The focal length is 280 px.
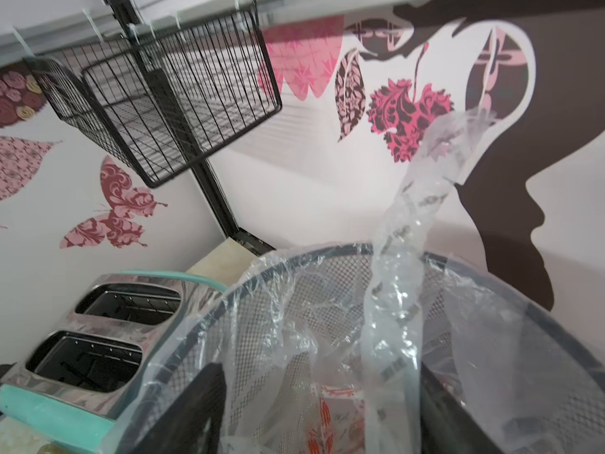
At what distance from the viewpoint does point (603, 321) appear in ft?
0.78

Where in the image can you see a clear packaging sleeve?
(404, 278)

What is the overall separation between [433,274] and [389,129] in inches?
5.94

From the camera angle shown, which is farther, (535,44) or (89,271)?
(89,271)

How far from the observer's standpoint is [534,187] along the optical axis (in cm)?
21.6

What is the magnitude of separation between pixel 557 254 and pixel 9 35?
67.9 cm

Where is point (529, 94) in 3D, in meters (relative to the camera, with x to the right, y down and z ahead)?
(0.155, -0.085, 0.185)

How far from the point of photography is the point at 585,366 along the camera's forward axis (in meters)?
0.13

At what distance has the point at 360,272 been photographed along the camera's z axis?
0.682 feet

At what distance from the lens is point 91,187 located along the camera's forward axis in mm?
532

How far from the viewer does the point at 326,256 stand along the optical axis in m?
0.21

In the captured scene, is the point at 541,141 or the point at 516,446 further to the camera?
the point at 541,141

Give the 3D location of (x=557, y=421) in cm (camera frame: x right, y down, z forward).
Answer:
(12.6, 8.9, 14.0)

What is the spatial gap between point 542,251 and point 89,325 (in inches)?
17.72

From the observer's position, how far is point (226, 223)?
713 mm

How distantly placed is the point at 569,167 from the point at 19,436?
0.77m

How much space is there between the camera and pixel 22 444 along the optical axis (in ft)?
1.51

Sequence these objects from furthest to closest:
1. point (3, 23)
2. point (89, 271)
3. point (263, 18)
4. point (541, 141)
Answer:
1. point (89, 271)
2. point (3, 23)
3. point (263, 18)
4. point (541, 141)
